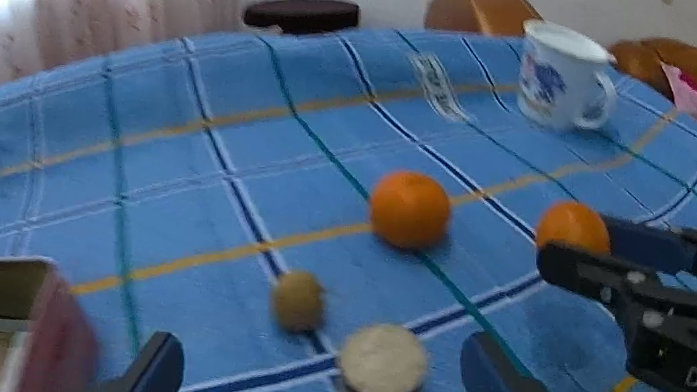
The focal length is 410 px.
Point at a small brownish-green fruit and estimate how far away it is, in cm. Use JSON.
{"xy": [298, 300], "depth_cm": 17.6}
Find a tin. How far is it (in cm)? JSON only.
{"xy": [65, 327], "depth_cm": 14.2}
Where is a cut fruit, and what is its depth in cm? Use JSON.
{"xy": [384, 364], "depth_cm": 14.0}
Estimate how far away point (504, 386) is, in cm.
8.3
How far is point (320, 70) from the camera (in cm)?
36.5
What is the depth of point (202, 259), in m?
0.217
